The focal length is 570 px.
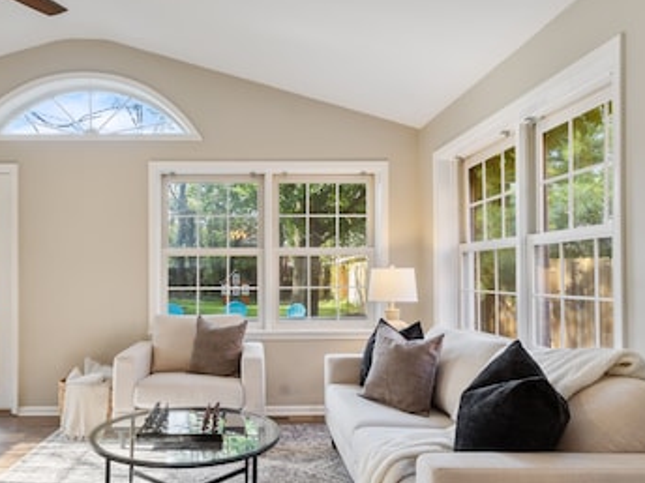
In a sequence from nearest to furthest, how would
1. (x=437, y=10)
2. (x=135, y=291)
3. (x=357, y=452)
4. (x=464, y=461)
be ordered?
1. (x=464, y=461)
2. (x=357, y=452)
3. (x=437, y=10)
4. (x=135, y=291)

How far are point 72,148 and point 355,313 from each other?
277 cm

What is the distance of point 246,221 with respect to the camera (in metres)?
4.90

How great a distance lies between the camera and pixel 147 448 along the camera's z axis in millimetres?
2407

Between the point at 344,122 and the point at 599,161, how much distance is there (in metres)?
2.44

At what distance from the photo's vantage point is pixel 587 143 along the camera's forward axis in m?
2.92

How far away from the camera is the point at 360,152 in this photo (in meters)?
4.93

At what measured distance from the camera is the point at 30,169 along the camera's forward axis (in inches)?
178

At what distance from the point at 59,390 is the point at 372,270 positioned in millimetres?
2716

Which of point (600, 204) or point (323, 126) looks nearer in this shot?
point (600, 204)

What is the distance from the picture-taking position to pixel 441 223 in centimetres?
456

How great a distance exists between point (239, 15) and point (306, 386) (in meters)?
2.89

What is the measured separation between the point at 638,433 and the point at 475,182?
105 inches

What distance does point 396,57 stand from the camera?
3.77 meters

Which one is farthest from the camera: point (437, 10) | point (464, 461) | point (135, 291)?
point (135, 291)

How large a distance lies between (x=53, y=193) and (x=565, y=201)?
148 inches

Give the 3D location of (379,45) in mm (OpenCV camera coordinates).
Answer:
(329, -1196, 3652)

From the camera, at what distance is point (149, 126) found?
4.78 metres

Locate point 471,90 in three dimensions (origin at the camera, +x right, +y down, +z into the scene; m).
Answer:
(0.96, -0.99, 4.00)

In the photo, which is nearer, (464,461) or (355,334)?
(464,461)

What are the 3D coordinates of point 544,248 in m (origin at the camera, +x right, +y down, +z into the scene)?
(1.17, 0.04, 3.27)

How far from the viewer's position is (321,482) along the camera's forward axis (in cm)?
316

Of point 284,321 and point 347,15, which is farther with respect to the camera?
point 284,321
